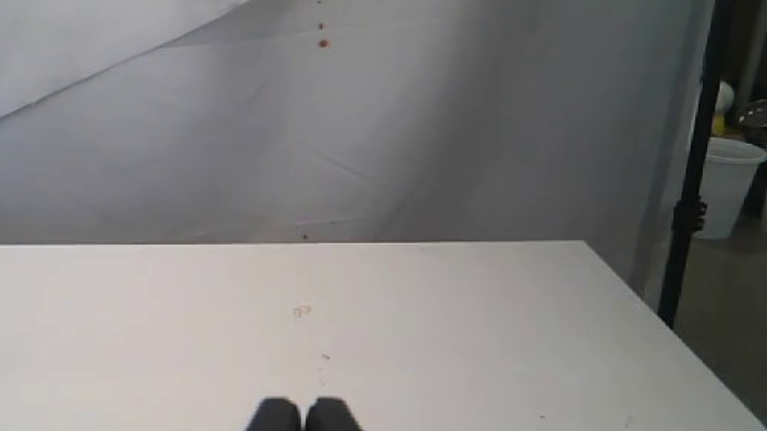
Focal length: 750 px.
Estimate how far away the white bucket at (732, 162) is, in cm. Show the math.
Real size ≈ 35.7 cm
Opposite edges: (720, 237), (739, 141)
Size in pixels = sqrt((739 - 720)^2 + (237 - 141)^2) = 98 px
Distance = focal length * real size / size in pixels = 750 * 35.7 / 98 = 273.2 cm
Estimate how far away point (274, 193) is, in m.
0.998
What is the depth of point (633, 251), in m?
1.056
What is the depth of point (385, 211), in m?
1.019
